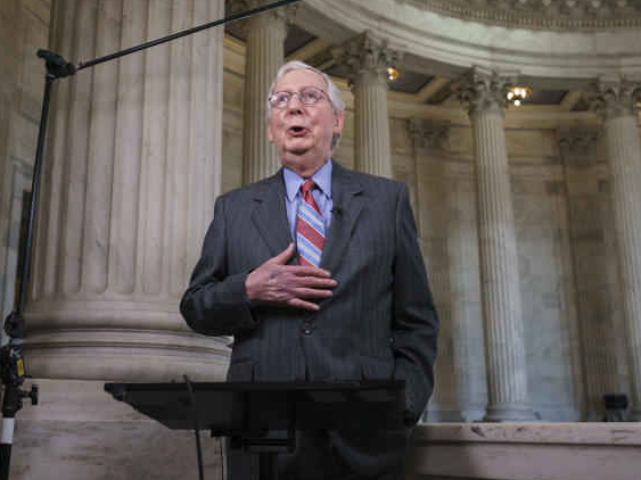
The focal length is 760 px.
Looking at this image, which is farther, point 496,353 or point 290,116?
point 496,353

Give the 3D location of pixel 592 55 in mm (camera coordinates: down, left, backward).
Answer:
(-4334, -6334, -18331)

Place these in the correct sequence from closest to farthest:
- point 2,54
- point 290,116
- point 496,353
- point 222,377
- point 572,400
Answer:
point 290,116
point 222,377
point 2,54
point 496,353
point 572,400

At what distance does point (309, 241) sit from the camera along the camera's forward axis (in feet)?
7.91

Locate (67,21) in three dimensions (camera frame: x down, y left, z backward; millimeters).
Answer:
(-1323, 1524, -4467)

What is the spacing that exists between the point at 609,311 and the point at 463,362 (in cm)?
413

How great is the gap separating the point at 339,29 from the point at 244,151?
452 cm

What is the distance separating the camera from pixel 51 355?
144 inches

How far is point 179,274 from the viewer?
400 cm

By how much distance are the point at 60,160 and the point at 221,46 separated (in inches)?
57.2

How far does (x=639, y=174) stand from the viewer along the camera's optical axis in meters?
17.2

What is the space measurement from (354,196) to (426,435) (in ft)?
3.11

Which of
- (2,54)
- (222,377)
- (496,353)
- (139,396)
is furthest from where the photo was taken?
(496,353)

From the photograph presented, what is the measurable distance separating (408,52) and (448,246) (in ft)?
17.9

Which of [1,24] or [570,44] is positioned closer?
[1,24]

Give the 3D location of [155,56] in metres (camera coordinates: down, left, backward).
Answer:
(-1.06, 0.95, -4.30)

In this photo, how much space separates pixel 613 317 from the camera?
787 inches

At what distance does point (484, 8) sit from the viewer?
1777 cm

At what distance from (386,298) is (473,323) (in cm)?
1757

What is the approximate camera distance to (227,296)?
2223 millimetres

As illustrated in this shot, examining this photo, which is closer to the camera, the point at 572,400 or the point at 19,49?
the point at 19,49

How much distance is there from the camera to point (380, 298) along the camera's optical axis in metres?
2.35

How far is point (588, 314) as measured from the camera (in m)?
20.2
